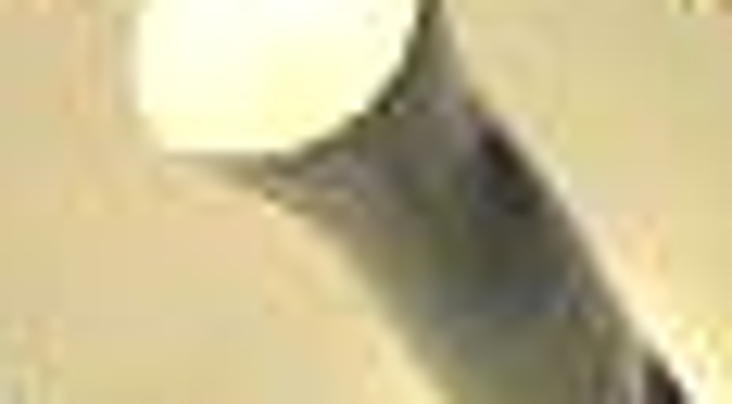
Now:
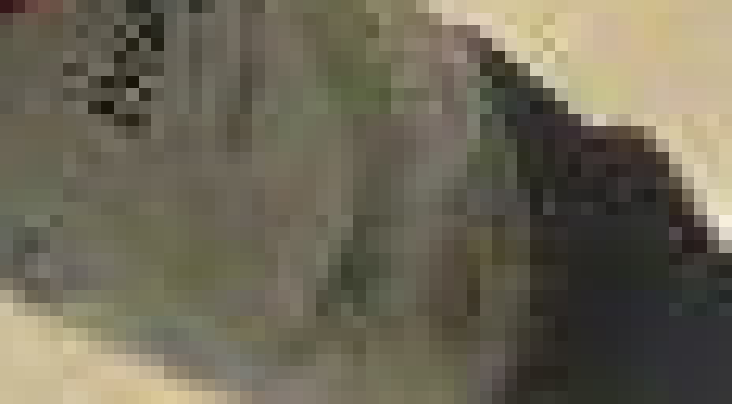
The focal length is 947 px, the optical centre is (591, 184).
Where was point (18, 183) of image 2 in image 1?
out of view
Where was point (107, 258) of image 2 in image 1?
out of view
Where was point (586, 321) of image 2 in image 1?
out of view
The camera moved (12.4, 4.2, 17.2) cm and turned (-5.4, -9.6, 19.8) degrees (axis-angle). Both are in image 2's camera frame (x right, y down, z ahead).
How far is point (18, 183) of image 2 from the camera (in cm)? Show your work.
Same point in image 1: out of view, so can't triangulate
Depth by eye ≈ 9.9 cm
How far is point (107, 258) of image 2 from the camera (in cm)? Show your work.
Same point in image 1: out of view, so can't triangulate
Depth by eye ≈ 11.1 cm
